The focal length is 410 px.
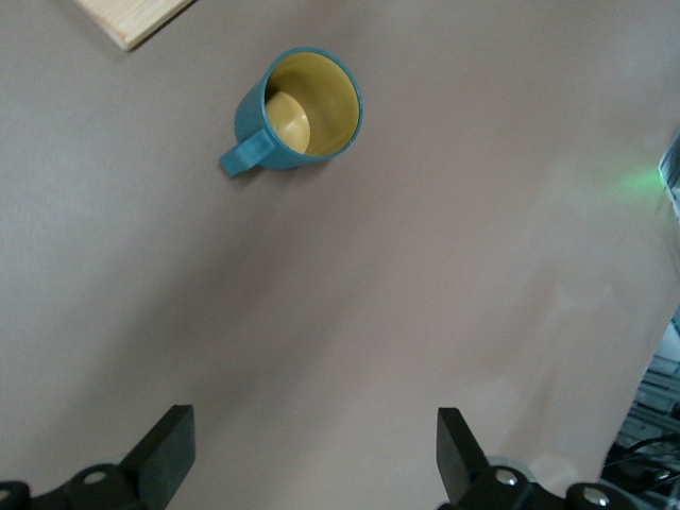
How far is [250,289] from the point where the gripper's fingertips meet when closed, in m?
0.238

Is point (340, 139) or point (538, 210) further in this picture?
point (538, 210)

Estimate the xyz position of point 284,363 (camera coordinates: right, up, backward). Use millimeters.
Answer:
(-59, -104, -410)

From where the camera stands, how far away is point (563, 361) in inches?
24.92

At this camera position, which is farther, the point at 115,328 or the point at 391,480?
the point at 391,480

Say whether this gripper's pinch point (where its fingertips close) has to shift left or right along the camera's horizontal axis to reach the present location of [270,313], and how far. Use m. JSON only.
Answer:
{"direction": "left", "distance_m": 0.060}

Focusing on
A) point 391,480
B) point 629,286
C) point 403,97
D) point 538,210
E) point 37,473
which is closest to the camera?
point 37,473

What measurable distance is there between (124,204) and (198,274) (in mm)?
82

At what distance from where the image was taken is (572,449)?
0.662 metres

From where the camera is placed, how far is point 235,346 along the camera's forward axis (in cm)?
38.4

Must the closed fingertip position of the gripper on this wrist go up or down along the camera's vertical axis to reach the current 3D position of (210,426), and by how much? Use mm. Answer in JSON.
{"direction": "down", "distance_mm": 92}

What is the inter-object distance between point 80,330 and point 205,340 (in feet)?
0.322

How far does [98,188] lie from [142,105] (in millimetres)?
76

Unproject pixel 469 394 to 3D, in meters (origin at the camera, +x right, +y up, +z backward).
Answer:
(0.165, -0.177, -0.538)

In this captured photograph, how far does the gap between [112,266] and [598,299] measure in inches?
27.29

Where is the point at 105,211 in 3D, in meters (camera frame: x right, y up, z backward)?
(-0.189, 0.038, -0.326)

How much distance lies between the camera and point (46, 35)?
0.299 meters

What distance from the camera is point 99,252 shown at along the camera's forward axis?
32.6 centimetres

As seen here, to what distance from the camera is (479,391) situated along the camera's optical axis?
21.54 inches

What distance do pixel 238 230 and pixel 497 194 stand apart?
1.123ft

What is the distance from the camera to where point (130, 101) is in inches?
12.91

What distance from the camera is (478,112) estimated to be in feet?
1.671

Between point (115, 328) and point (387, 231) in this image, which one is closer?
point (115, 328)

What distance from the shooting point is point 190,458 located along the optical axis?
0.488 ft

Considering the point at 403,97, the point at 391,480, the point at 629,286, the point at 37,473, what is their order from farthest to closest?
the point at 629,286
the point at 391,480
the point at 403,97
the point at 37,473

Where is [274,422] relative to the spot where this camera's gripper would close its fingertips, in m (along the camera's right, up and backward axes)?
(-0.058, -0.100, -0.245)

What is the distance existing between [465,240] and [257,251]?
10.51 inches
